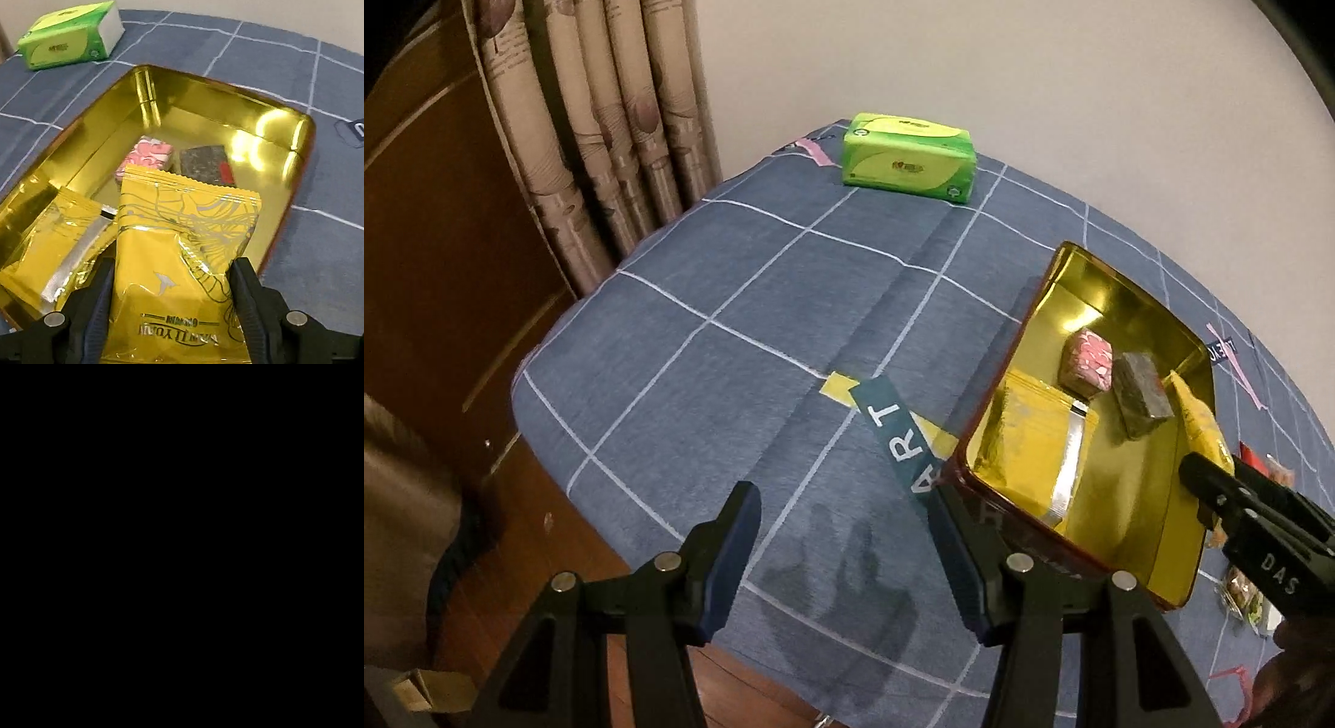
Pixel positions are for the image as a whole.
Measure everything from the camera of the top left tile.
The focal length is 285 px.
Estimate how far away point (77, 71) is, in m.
0.345
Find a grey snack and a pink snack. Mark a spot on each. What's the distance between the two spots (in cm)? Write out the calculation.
Grey snack: pixel (204, 160), depth ≈ 21.1 cm
Pink snack: pixel (152, 153), depth ≈ 22.1 cm
Offset across the image ≈ 4.1 cm
Depth offset = 22.1 - 21.1 = 1.0 cm
Total distance = √(offset across the image² + depth offset²) = √(4.1² + 1.0²) = 4.2 cm
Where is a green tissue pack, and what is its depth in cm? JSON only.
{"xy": [66, 38], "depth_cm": 31.9}
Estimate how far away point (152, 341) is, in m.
0.097
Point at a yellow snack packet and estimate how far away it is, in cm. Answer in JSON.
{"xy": [181, 274], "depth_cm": 11.1}
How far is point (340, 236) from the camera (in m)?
0.196
